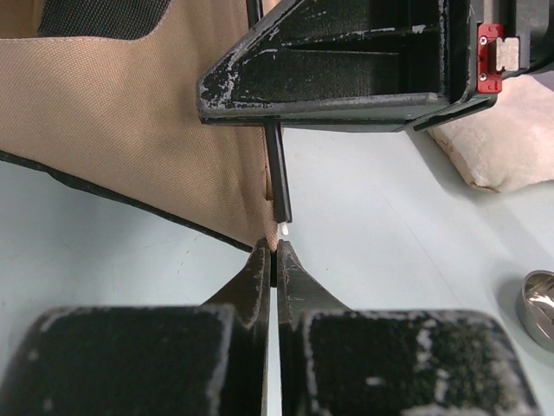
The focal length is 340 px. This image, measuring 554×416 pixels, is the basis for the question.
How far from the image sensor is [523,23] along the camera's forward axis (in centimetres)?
10.1

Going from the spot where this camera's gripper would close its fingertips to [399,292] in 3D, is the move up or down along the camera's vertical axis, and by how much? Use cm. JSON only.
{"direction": "down", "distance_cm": 8.4}

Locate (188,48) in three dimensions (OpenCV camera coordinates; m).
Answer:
(-0.039, -0.068, 0.142)

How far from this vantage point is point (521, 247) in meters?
0.52

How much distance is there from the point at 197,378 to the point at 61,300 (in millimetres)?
361

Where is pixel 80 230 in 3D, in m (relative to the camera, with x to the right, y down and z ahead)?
(-0.219, 0.021, 0.369)

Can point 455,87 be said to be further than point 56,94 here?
No

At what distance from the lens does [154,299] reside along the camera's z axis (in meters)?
0.34

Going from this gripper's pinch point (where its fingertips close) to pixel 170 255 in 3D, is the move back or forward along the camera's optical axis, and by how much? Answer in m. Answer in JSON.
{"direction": "forward", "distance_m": 0.227}

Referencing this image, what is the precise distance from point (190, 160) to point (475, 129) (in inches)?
21.11

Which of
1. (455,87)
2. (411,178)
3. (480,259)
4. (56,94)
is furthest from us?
(411,178)

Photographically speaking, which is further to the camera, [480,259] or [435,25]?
[480,259]

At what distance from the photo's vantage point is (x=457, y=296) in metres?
0.44

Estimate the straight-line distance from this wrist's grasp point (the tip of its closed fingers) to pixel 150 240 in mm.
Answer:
274

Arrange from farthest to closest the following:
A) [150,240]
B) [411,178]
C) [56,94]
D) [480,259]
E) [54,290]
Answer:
[411,178], [480,259], [150,240], [54,290], [56,94]

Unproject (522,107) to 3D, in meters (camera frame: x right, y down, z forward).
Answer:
(0.433, -0.183, 0.598)

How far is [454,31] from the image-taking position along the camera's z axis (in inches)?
4.14

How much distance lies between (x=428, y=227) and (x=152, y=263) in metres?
0.39

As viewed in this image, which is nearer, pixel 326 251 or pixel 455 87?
pixel 455 87

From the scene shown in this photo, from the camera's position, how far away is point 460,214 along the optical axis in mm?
535

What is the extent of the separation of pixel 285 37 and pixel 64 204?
367 mm

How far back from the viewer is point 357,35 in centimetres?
11.7

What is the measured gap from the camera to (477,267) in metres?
0.48

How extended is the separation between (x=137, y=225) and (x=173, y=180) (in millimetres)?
267

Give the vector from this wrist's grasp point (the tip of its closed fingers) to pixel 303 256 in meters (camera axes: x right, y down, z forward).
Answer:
(0.031, 0.039, 0.268)

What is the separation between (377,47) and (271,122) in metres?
0.05

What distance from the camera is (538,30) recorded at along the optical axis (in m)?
0.10
